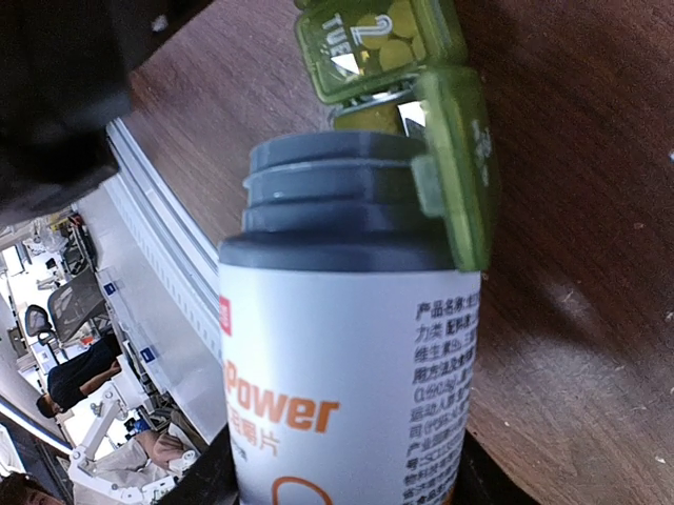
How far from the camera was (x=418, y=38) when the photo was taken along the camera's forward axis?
0.069m

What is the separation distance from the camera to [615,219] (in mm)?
75

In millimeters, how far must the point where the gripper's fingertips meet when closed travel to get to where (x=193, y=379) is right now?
397

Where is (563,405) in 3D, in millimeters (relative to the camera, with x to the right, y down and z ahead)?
(79, 56, 102)

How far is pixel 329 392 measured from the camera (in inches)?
1.99

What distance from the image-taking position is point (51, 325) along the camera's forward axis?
5.386 ft

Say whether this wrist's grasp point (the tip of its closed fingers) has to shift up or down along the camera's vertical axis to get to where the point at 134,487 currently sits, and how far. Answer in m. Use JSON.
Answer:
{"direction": "down", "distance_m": 0.499}

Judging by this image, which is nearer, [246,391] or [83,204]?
[246,391]

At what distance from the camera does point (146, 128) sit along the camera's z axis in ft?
0.782

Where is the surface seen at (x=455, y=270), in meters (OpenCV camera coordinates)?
(0.018, 0.003, 0.056)

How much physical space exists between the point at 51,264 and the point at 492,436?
4.370m

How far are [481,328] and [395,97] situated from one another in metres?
0.082

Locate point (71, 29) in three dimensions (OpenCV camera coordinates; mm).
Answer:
(-27, -22, 23)

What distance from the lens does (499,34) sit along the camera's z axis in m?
0.076

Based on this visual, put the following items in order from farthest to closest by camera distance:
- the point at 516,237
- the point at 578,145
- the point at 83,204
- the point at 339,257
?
1. the point at 83,204
2. the point at 516,237
3. the point at 578,145
4. the point at 339,257

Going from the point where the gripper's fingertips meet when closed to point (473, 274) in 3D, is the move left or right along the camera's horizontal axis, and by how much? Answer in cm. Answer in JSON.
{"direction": "right", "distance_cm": 2.1}

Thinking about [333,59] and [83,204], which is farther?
[83,204]

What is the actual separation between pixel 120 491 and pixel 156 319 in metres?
0.533

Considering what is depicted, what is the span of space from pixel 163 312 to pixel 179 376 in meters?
0.154

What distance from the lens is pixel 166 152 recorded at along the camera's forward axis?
22.5cm

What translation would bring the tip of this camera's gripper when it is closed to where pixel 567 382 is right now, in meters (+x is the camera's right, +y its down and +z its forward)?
(0.075, -0.009, 0.007)

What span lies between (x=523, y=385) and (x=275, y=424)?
0.098 metres

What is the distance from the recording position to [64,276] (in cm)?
280.0

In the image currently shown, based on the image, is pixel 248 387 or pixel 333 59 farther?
pixel 333 59

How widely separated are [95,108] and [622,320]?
12.6 centimetres

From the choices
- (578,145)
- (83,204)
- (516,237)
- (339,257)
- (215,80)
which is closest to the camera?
(339,257)

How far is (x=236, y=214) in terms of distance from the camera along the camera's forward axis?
19.0 cm
